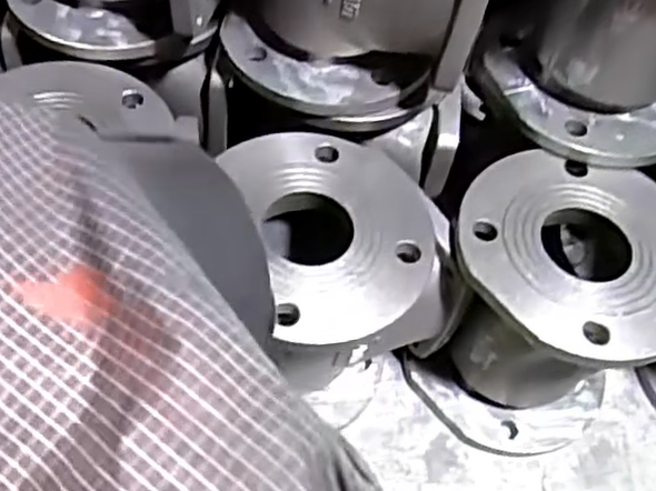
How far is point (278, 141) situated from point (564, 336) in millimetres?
246

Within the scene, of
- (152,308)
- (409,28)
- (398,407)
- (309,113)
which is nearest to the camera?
(152,308)

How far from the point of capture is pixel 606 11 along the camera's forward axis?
1.774 ft

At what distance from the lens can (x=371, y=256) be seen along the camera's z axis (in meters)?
0.547

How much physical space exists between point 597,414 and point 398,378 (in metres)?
0.174

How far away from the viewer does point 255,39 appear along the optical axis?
2.007 ft

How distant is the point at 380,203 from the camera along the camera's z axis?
572 mm

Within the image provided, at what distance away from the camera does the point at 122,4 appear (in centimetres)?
60.4

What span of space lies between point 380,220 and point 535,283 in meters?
0.114

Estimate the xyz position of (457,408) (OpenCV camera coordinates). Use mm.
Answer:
(111, 141, 680)

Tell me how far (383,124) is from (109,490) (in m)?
0.504

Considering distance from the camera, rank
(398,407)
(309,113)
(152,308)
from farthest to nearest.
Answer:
(398,407)
(309,113)
(152,308)

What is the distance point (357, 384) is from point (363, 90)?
10.11 inches

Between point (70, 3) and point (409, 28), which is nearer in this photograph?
point (409, 28)

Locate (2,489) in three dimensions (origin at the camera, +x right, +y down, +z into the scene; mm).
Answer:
(-68, 51, 155)

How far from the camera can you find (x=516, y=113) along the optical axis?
0.613 m

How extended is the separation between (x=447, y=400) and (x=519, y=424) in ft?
0.213

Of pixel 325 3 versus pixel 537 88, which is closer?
pixel 325 3

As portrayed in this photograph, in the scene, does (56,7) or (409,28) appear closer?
(409,28)

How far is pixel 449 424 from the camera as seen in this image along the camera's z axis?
68.3 cm

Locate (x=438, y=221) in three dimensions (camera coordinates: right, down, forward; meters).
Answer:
(0.079, -0.017, 0.571)

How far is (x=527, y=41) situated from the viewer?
63.3 centimetres

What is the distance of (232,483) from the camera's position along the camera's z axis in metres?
0.142
